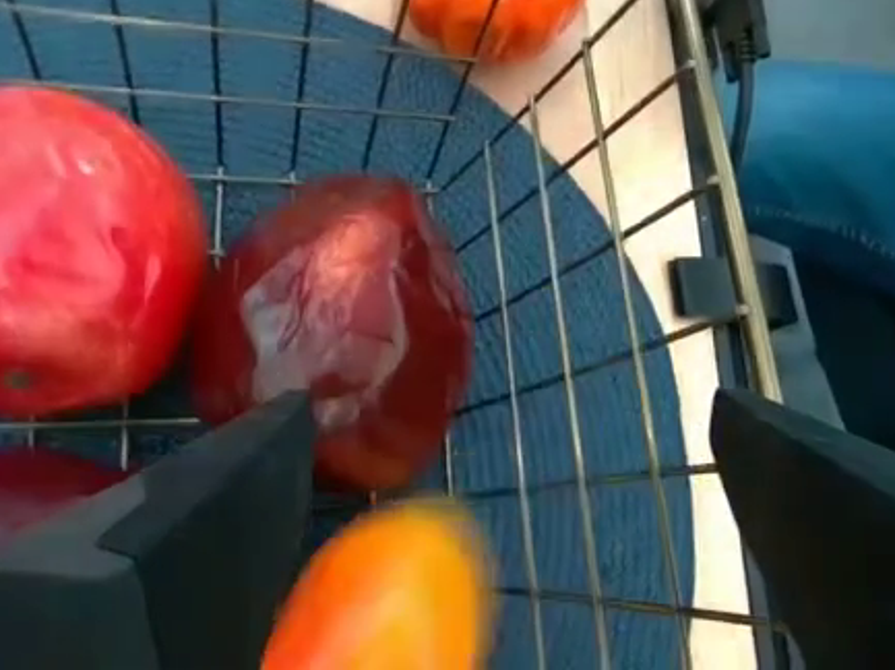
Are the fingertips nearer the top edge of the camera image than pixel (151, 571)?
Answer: Yep.
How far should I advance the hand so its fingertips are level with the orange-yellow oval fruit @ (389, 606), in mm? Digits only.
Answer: 20
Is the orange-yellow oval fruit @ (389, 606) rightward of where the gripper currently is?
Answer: Nope.
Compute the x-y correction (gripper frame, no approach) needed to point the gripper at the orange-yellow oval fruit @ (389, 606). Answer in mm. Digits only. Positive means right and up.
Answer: (-23, -58)
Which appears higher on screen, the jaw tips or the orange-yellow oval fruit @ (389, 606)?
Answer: The jaw tips.
